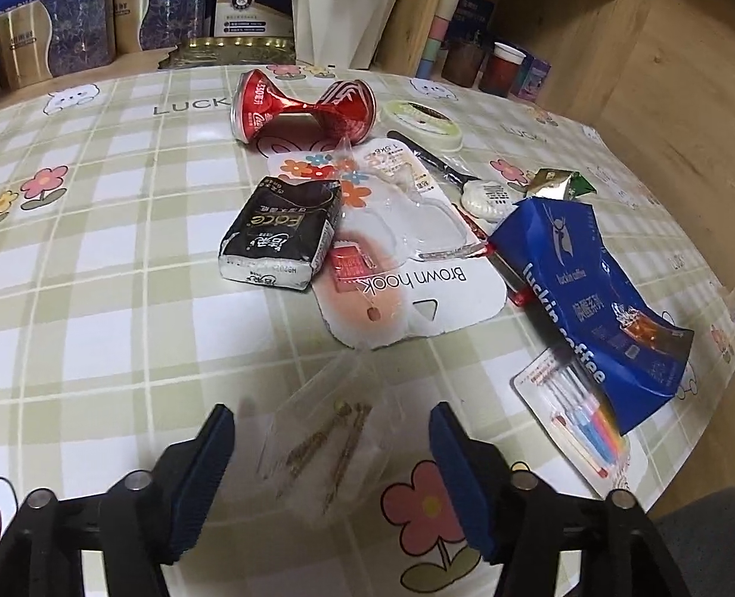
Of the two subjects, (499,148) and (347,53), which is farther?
(347,53)

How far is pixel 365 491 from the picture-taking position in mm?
127

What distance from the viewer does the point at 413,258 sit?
0.201 meters

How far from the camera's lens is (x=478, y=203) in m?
0.256

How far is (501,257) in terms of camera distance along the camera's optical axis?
8.60 inches

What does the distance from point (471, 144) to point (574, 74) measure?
55.2cm

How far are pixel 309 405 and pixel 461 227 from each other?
0.146 meters

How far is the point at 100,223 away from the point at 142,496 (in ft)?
0.598

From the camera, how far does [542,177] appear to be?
305 mm

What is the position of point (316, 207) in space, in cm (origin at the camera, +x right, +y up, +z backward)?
(-2.5, 4.6, -17.8)

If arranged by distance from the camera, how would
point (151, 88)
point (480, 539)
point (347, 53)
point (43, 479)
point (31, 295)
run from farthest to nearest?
1. point (347, 53)
2. point (151, 88)
3. point (31, 295)
4. point (43, 479)
5. point (480, 539)

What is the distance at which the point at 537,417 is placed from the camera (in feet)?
0.550

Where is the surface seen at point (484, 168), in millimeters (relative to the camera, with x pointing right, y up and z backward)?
(113, 124, -322)

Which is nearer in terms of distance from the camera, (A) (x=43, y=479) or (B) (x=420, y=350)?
(A) (x=43, y=479)

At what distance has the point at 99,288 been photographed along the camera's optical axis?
147mm

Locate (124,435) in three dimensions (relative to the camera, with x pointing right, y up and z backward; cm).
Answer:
(-9.3, -5.3, -11.3)

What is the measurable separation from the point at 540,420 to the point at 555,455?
0.069ft

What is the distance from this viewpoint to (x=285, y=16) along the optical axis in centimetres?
56.0

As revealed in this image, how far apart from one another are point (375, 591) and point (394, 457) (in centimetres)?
5.6

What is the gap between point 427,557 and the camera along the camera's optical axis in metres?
0.116

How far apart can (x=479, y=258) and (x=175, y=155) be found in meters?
0.221

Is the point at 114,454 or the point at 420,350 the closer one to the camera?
the point at 114,454

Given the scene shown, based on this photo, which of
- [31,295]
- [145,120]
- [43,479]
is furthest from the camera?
[145,120]
